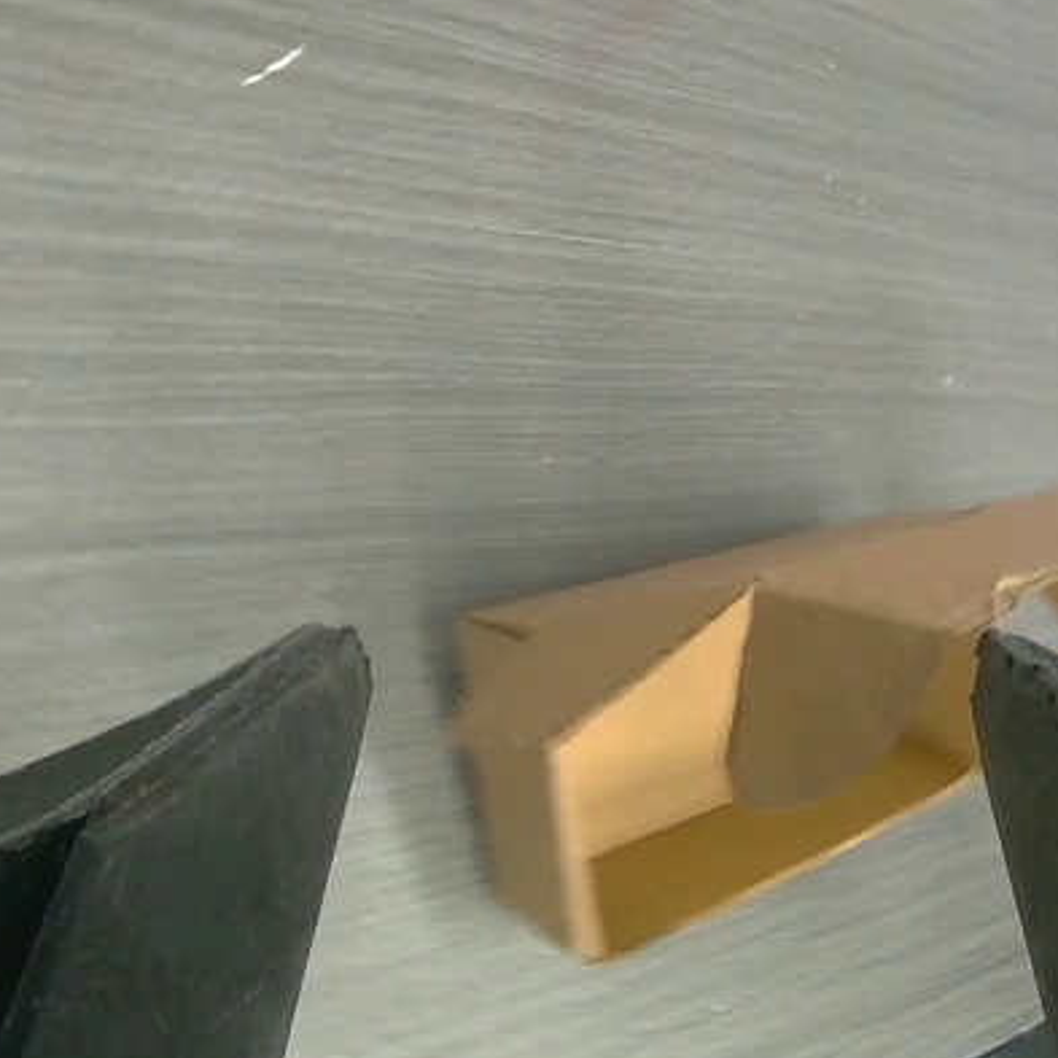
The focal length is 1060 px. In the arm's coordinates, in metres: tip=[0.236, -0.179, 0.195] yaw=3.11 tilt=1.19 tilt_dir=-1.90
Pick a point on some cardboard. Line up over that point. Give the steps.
Cardboard: pixel (685, 730)
Where the gripper would land: (286, 702)
Gap right in the image ≈ 0.133 m
Gap up in the image ≈ -0.007 m
Image right, in the arm's axes = (cos(yaw), sin(yaw)) = (cos(3.11), sin(3.11)) = (-1.000, 0.032)
Image up, in the arm's axes = (-sin(yaw), cos(yaw)) = (-0.032, -1.000)
Move = gap right · image right + gap up · image up = 0.133 · (-1.000, 0.032) + (-0.007) · (-0.032, -1.000) = (-0.133, 0.011) m
Goal = tip + move = (0.236, -0.179) + (-0.133, 0.011) = (0.103, -0.168) m
Distance to move = √((-0.133)² + 0.011²) = 0.133 m
Already lined up (within 0.02 m)? 0.133 ≥ 0.02, so no
